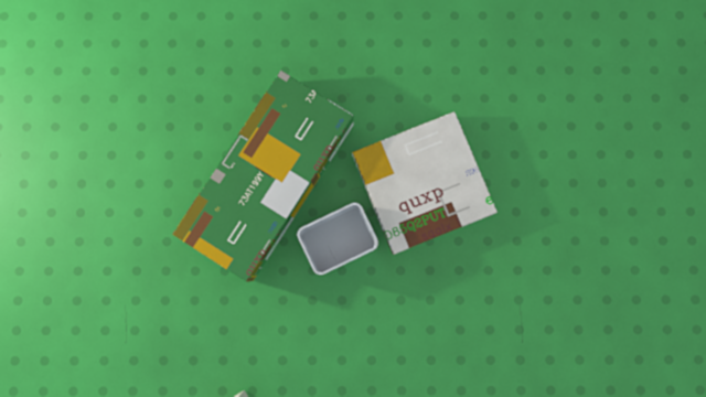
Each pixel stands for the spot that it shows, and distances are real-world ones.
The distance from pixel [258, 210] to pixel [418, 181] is 15.1 centimeters.
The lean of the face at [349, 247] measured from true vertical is 90 degrees.
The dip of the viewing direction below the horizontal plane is 84 degrees.
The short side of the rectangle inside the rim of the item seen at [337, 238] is 4.3 centimeters.
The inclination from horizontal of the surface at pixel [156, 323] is 0 degrees.
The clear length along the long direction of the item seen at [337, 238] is 6.1 centimeters.
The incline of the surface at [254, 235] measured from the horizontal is 0 degrees.
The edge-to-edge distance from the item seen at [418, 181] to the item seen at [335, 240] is 1.0 centimeters.
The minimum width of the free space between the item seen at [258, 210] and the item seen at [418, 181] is 1.6 centimeters.
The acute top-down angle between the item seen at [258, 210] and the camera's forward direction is 32 degrees.
